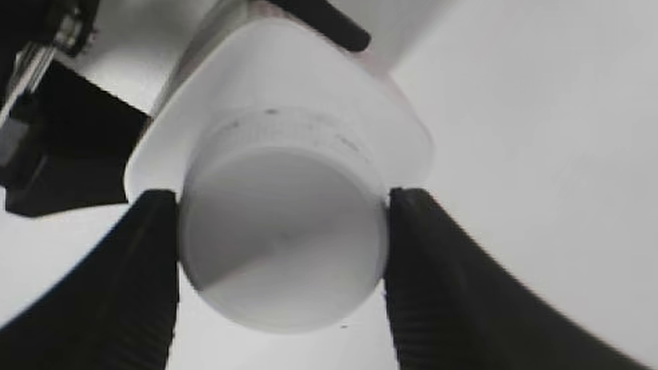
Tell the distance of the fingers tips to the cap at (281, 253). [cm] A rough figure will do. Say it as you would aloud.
One centimetre
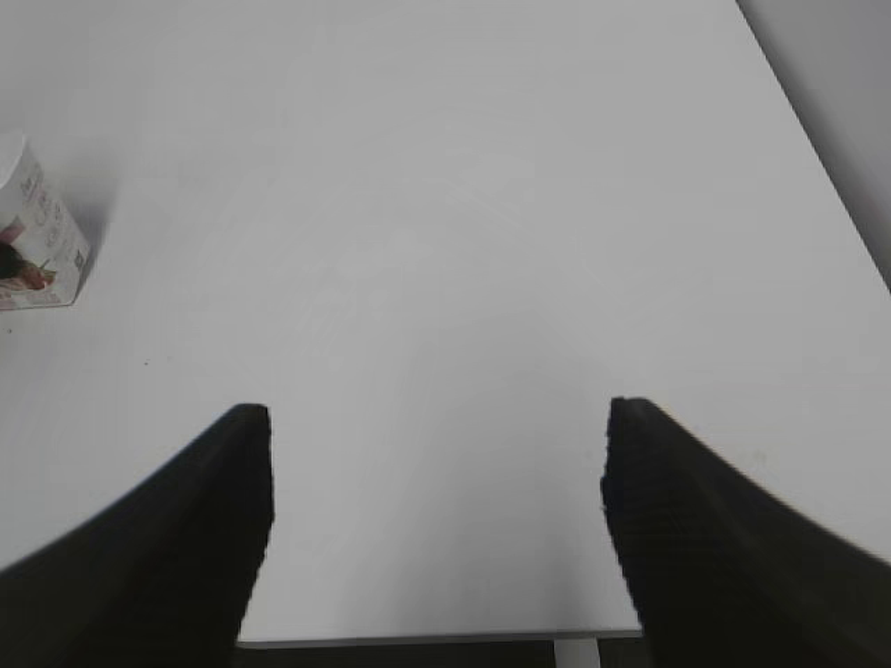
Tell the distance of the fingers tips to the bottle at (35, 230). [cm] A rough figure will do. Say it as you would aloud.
Thirty-seven centimetres
